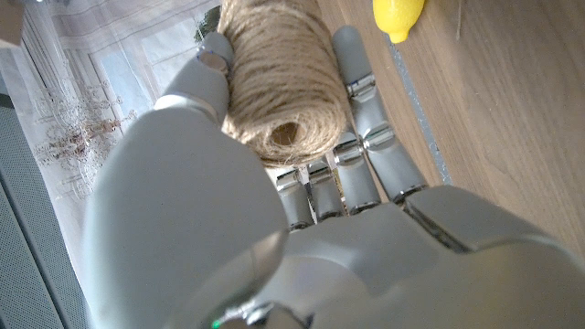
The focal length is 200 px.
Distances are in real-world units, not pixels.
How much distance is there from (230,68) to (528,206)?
0.347m

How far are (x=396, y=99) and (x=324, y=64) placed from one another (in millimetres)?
345

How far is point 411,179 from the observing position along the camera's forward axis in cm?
9.1

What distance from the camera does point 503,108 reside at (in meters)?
0.222

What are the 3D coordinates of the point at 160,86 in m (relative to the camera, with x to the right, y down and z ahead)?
(-0.354, -0.213, 0.563)

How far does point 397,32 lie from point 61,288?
1561mm

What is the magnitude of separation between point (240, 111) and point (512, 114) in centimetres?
29.1

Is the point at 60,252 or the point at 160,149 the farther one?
the point at 60,252

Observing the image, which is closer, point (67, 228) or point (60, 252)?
point (67, 228)

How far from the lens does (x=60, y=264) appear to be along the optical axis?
0.983 meters

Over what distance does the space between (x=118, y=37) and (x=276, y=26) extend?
28.36 inches

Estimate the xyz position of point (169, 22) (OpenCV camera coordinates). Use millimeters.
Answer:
(-334, -382, 573)

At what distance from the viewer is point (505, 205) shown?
262mm

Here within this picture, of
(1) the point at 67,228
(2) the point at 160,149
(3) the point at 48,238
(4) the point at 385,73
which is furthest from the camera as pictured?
(3) the point at 48,238

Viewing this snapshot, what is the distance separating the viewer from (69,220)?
1.754 ft

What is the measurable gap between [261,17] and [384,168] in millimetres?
88

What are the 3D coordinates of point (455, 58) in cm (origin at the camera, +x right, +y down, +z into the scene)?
(20.6, -12.5, 25.0)

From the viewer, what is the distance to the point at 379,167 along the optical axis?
102 millimetres

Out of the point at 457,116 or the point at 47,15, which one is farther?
the point at 47,15

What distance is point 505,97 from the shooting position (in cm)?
21.7

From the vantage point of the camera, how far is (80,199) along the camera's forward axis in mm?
540

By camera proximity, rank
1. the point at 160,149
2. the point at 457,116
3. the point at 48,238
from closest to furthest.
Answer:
the point at 160,149 → the point at 457,116 → the point at 48,238

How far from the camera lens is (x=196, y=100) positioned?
0.240 ft
